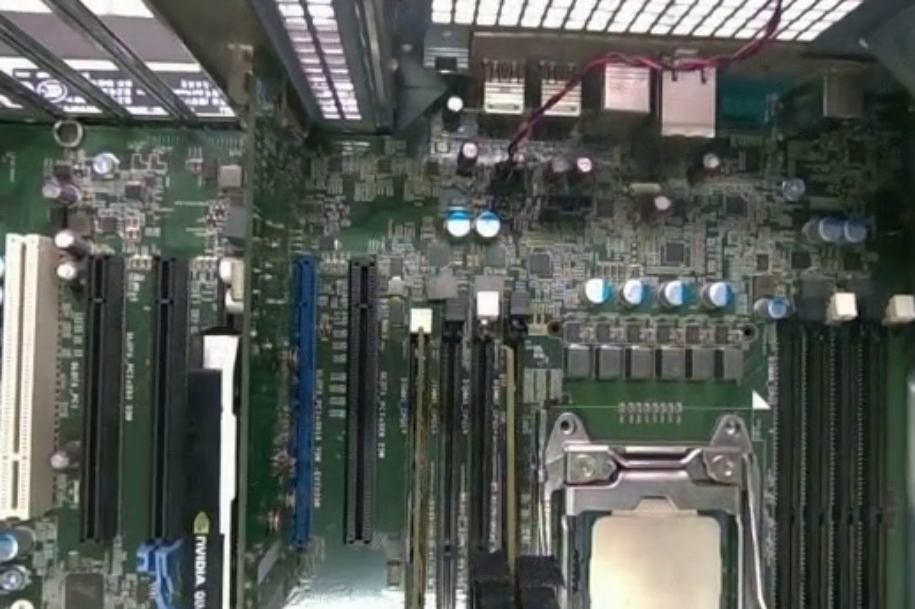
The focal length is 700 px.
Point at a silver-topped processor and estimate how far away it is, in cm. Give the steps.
Location: (656, 578)
Edges: (589, 574), (721, 574)
Span in pixels = 721 - 589 = 132 px
Physical span ≈ 4.4 cm
Depth = focal length · physical span / span in pixels = 700 · 4.4 / 132 = 23.3 cm
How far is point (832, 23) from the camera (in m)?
0.191
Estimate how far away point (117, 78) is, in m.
0.191
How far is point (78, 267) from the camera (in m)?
0.218
